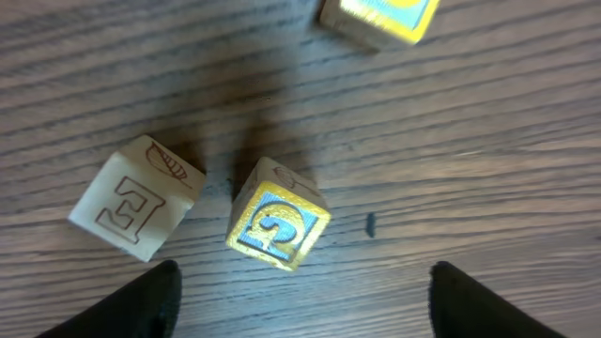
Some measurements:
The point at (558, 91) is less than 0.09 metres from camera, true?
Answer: Nope.
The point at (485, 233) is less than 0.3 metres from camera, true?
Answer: Yep.
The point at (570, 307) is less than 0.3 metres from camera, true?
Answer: Yep.
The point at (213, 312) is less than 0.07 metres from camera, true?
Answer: Nope.
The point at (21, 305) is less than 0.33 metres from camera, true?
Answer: Yep.
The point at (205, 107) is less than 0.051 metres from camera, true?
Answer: Nope.
